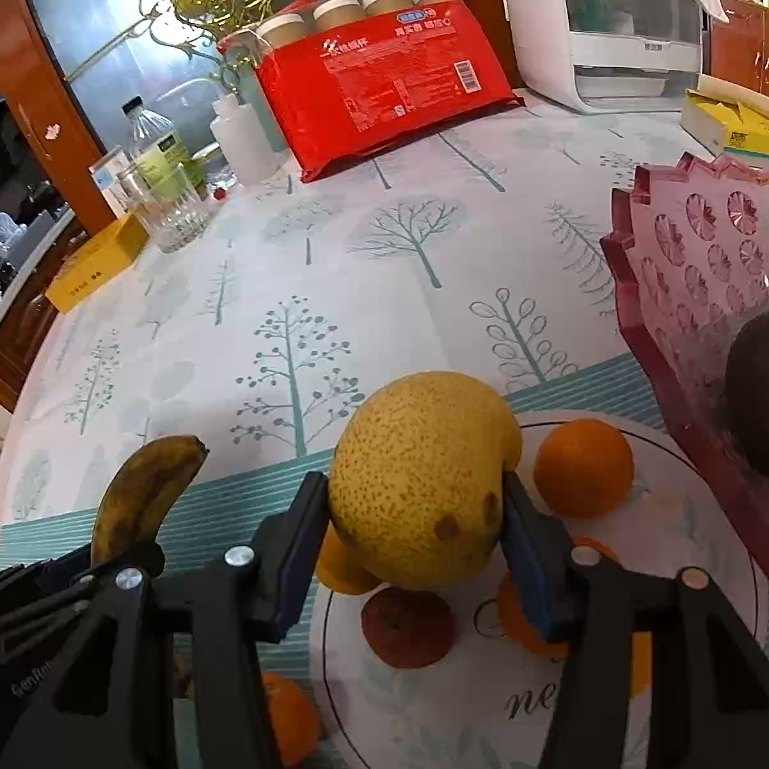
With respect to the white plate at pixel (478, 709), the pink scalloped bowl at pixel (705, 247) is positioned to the right in the frame.
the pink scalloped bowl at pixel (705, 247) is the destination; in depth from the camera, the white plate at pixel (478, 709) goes farther
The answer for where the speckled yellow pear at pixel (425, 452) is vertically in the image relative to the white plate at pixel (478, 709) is up.
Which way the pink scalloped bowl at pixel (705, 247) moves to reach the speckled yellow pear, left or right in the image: left.
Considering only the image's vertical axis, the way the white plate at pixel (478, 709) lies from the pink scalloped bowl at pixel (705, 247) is down.
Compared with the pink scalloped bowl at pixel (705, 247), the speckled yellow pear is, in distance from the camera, closer.
